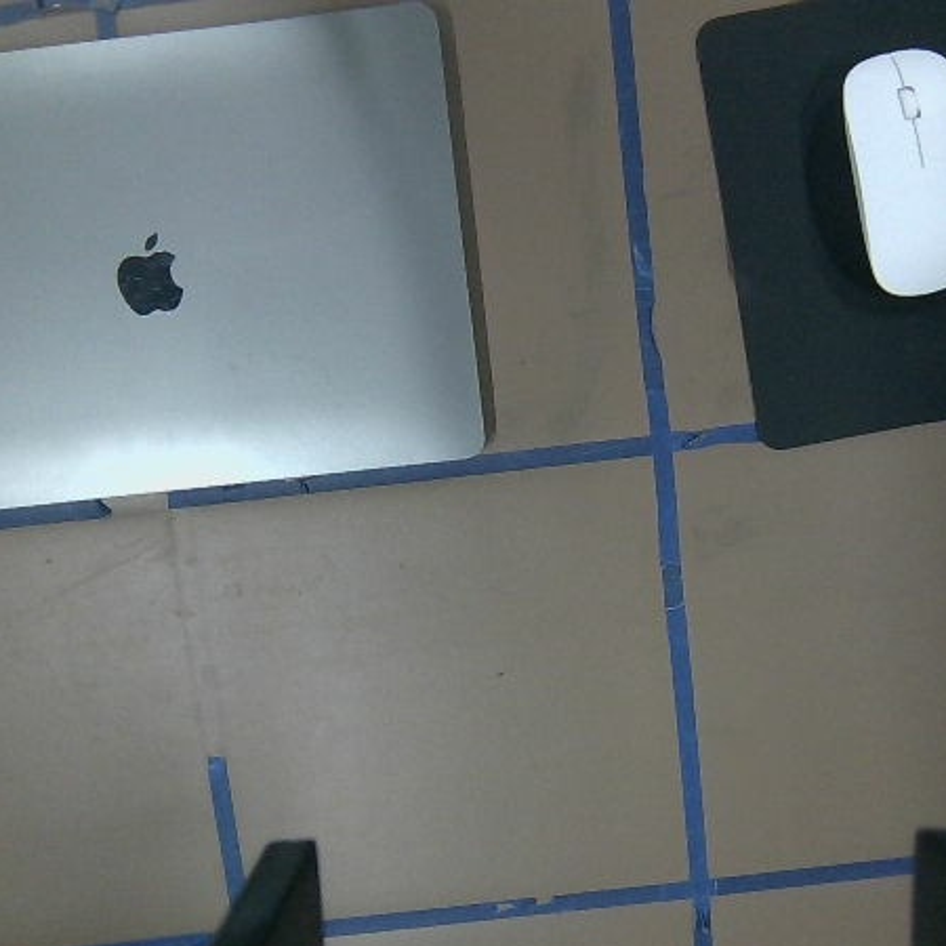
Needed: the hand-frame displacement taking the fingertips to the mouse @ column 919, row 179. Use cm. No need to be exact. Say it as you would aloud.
Sixteen centimetres to the right, eighteen centimetres up, thirty-one centimetres forward
